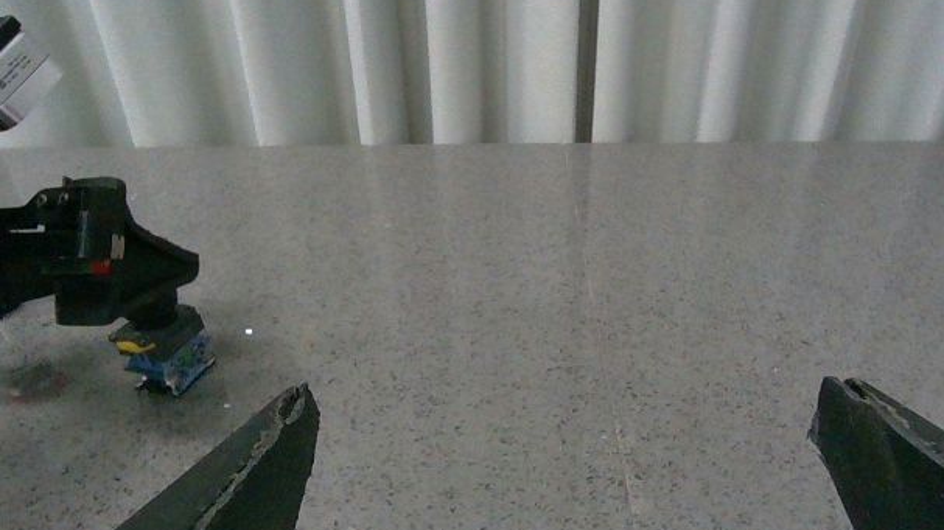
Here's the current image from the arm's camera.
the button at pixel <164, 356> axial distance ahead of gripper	17.5 centimeters
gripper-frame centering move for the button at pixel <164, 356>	left: 18.2 centimeters; down: 13.3 centimeters
